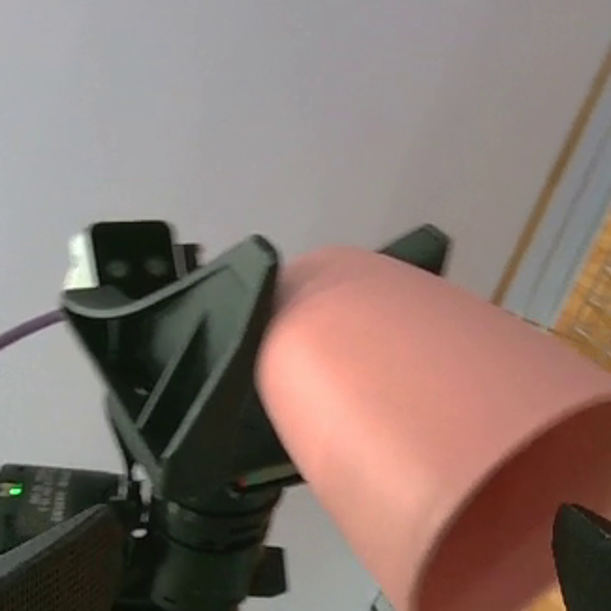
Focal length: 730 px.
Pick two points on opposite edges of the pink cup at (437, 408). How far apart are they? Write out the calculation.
True span ≈ 6.8 cm
Edge pixels: (350, 541), (503, 311)
Span in pixels = √((503 − 350)² + (541 − 311)²) = 276 px
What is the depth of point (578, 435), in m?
0.190
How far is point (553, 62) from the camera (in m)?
0.740
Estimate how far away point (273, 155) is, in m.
0.692
